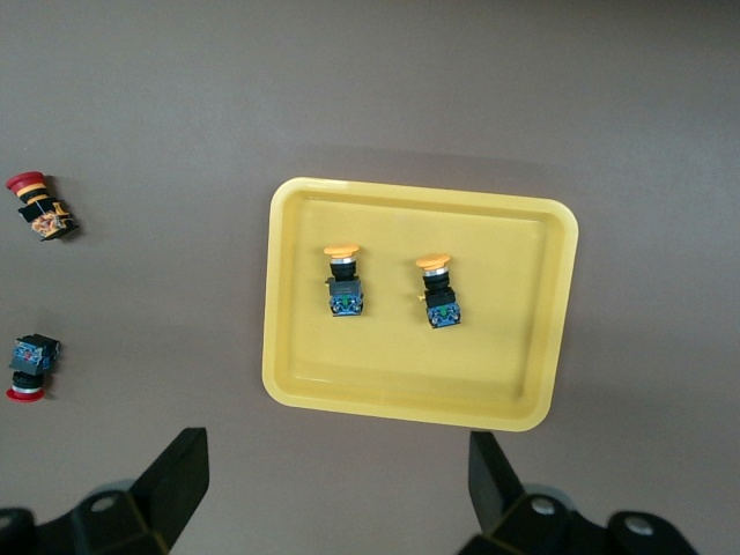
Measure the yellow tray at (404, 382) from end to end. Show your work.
True span ≈ 33.2 cm
Opposite edges: (267, 291), (565, 319)
Apparent span = sqrt((565 - 267)^2 + (319 - 291)^2) = 299 px
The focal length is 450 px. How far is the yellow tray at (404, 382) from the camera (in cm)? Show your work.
Distance = focal length * true span / apparent span = 450 * 33.2 / 299 = 50.0 cm
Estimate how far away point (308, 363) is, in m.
0.546
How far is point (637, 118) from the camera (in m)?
0.474
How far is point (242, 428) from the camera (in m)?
0.566
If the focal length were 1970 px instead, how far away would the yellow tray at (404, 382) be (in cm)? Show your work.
Distance = focal length * true span / apparent span = 1970 * 33.2 / 299 = 218.7 cm
